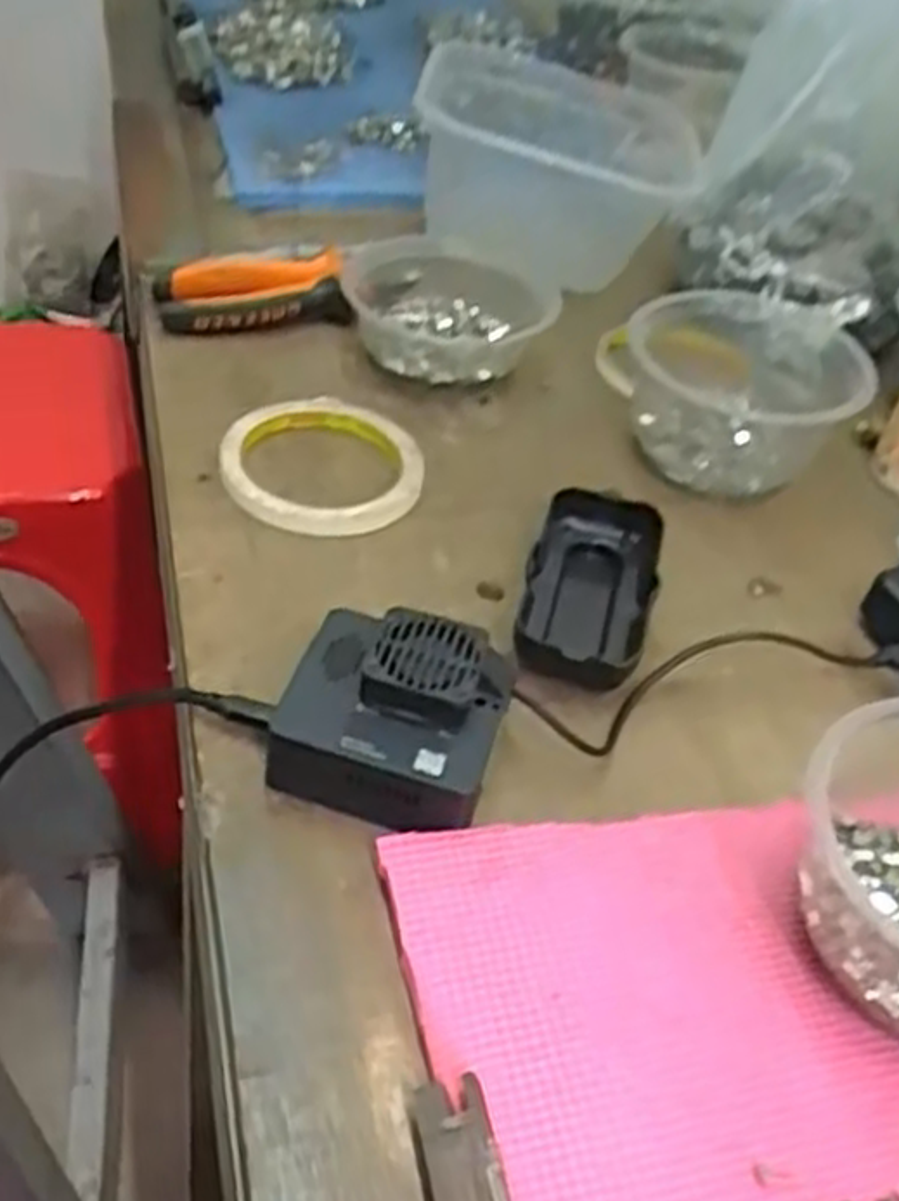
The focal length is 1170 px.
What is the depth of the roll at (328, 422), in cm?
56.8
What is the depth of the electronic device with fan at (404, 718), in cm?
43.1
